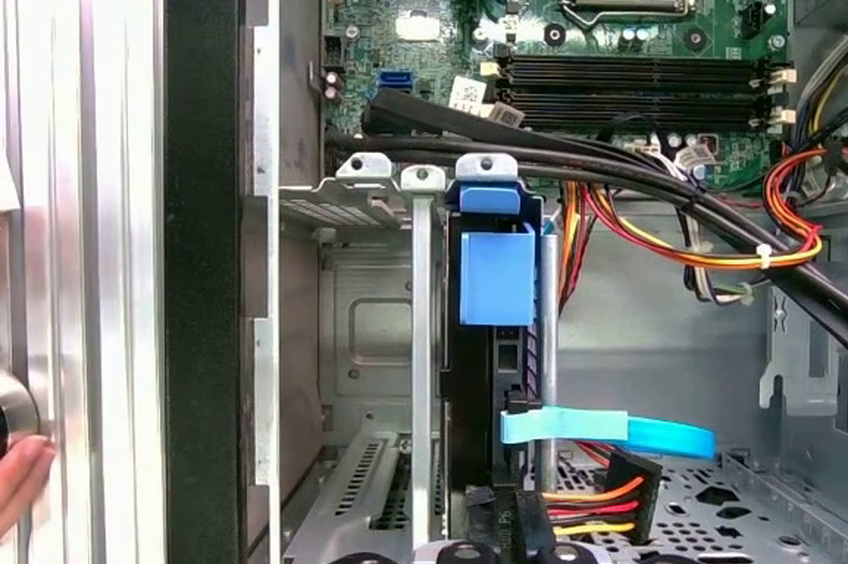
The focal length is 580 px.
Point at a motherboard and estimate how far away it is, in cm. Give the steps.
Pixel: (590, 25)
Edges: (325, 55), (787, 55)
Span in the image = 787 - 325 = 462 px
Real span ≈ 24.3 cm
Depth = focal length × real span / span in the image = 580 × 24.3 / 462 = 30.5 cm
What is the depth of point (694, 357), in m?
0.327
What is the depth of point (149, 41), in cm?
31.4
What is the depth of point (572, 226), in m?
0.245
